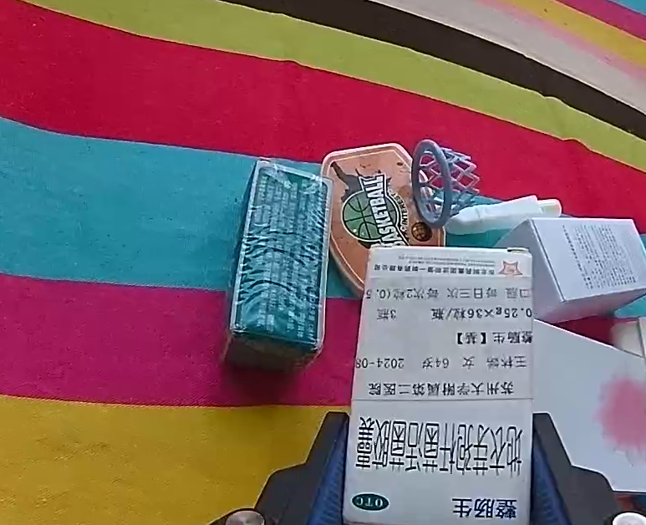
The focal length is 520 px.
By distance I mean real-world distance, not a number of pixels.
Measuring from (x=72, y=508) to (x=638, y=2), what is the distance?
0.682 metres

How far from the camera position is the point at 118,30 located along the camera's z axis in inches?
8.71

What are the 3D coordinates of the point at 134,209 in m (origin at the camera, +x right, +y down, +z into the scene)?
(-0.074, -0.021, 0.192)

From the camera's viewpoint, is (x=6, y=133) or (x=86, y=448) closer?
(x=86, y=448)

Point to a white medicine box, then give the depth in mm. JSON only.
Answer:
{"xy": [444, 389], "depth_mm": 103}

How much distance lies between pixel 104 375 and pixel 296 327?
68mm

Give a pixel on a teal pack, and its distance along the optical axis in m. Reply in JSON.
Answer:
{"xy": [277, 272], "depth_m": 0.167}

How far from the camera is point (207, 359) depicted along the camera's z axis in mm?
175

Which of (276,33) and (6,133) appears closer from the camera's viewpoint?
(6,133)

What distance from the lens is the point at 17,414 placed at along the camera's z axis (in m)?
0.140

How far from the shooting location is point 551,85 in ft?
1.149

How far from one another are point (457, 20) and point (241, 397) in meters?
0.309

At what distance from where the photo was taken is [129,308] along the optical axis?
174mm

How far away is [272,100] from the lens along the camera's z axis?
0.241 meters

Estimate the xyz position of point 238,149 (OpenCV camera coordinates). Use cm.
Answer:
(-3.8, -4.9, 22.1)

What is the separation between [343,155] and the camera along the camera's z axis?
0.725 feet

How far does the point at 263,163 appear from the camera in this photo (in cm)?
18.8

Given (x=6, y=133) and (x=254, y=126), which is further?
(x=254, y=126)

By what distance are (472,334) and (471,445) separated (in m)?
0.024
